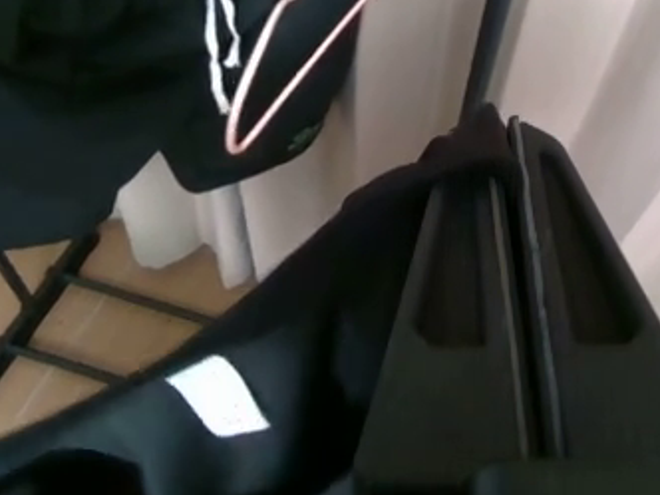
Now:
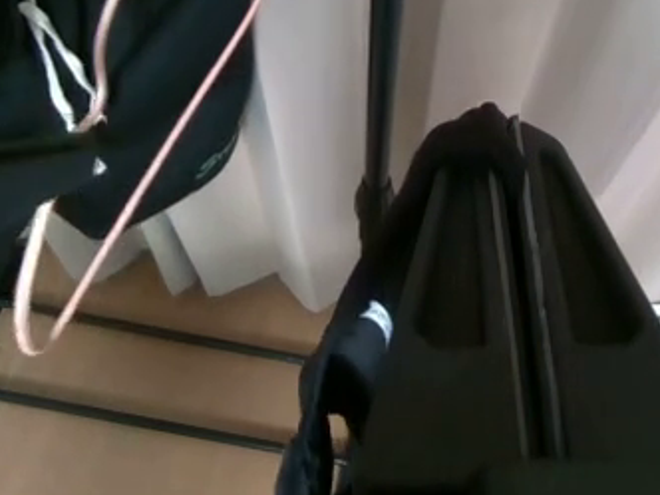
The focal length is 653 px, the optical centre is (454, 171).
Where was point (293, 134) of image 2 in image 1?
[374, 123]
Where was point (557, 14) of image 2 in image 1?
[626, 26]
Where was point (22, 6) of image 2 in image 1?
out of view
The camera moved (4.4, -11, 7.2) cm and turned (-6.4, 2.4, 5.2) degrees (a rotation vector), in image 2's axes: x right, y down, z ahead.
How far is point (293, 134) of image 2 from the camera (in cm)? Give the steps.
In image 1: (374, 123)
Lens distortion: small
Corrected for the turn = (374, 123) rotated by (6.4, -2.4, -5.2) degrees = (337, 57)
Parallax in y = 57 - 134 = -77 px
Pixels from centre = 57 - 171 = -114 px
Depth = (focal length * move down - pixels from centre * move ahead) / parallax = (653 * (-11) - (-114) * 7.2) / (-77) = (-7183 - (-820.8)) / (-77) = -6362.2 / (-77) = 82.6 cm
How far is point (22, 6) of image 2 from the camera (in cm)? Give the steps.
In image 1: out of view, so can't triangulate
Depth by eye ≈ 43.7 cm
